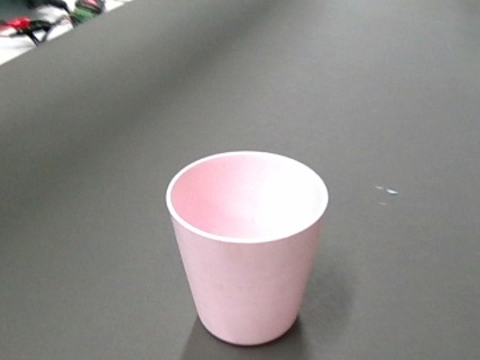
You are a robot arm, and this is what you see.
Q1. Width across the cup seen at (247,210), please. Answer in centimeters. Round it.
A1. approx. 7 centimeters

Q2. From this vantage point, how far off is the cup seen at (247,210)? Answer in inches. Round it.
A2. approx. 11 inches

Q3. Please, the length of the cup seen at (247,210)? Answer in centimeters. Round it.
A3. approx. 10 centimeters

